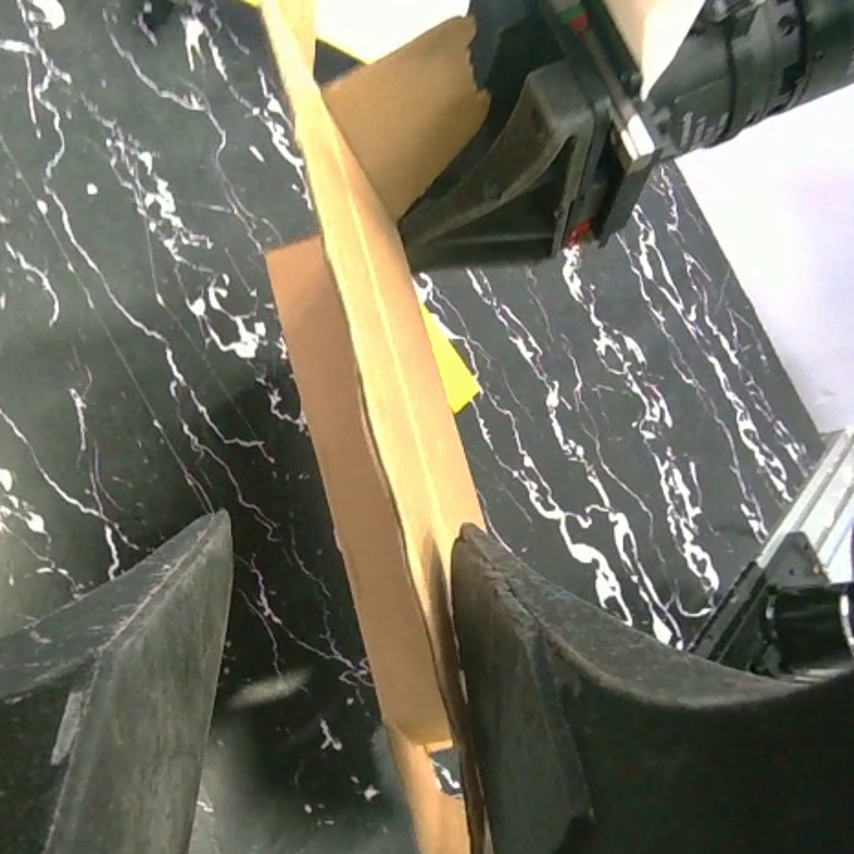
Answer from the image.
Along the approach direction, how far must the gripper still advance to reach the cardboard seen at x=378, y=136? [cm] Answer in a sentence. Looking down the gripper's axis, the fingertips are behind the cardboard seen at x=378, y=136 by 13.2 cm.
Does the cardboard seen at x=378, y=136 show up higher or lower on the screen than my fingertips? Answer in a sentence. The cardboard seen at x=378, y=136 is higher in the image.
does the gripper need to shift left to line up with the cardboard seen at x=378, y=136 No.
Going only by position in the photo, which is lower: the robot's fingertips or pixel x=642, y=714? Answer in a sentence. In the photo, pixel x=642, y=714 appears lower than the robot's fingertips.
